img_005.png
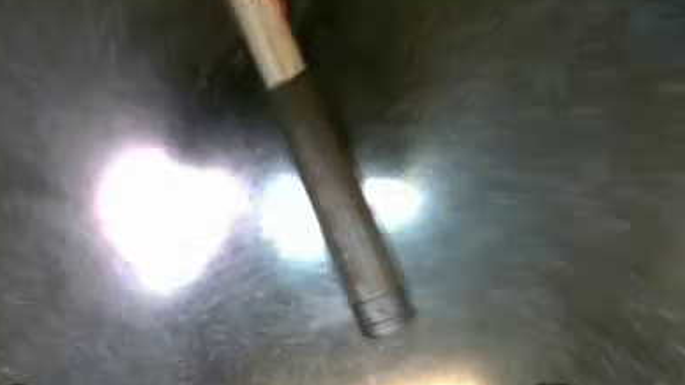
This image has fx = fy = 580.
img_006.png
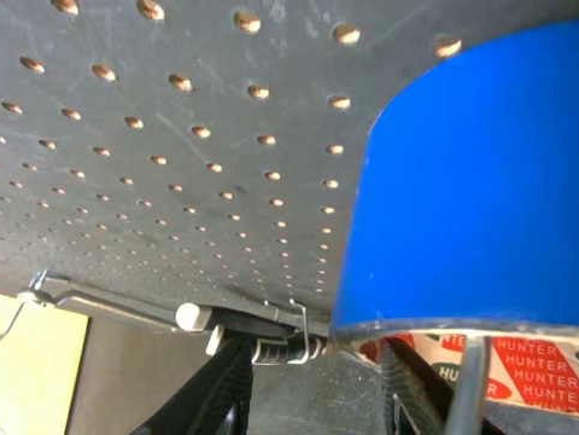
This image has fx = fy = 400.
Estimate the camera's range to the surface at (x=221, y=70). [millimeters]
It's roughly 95 millimeters from the lens.
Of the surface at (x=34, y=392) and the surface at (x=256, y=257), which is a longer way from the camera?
My answer is the surface at (x=34, y=392).
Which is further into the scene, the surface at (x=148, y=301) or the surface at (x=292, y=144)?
The surface at (x=148, y=301) is further.
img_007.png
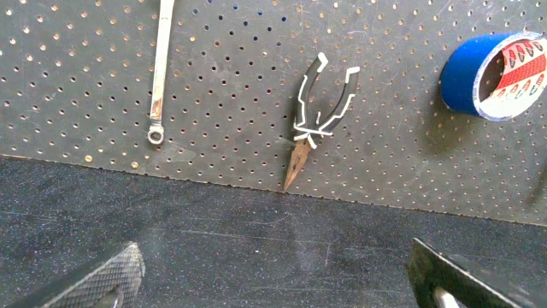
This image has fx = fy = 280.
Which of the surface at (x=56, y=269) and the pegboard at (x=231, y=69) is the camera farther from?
The pegboard at (x=231, y=69) is more distant.
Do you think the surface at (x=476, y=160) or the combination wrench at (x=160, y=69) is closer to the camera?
It's the combination wrench at (x=160, y=69).
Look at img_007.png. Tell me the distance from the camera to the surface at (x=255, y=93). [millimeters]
Looks like 323 millimeters.
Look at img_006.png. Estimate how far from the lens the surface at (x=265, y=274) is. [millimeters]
Roughly 240 millimeters from the viewpoint.
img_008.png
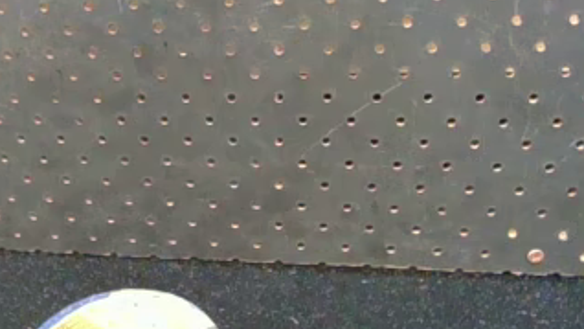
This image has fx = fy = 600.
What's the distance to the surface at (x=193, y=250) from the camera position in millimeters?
The surface at (x=193, y=250) sits about 367 millimeters away.
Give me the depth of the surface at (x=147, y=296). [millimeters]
It's roughly 258 millimeters from the lens.
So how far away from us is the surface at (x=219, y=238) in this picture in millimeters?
364 millimeters or so.
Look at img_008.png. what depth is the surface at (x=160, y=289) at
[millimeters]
It's 347 millimeters away.
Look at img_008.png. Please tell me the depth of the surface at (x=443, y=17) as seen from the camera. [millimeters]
The depth is 320 millimeters.
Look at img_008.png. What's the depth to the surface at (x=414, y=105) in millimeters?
The depth is 335 millimeters.
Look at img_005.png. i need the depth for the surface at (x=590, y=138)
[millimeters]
It's 167 millimeters away.
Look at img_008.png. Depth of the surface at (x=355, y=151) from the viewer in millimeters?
Around 344 millimeters.
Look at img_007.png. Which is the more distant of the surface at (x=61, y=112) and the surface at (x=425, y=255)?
The surface at (x=61, y=112) is further.
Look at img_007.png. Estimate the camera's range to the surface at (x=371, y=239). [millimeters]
About 338 millimeters from the camera.
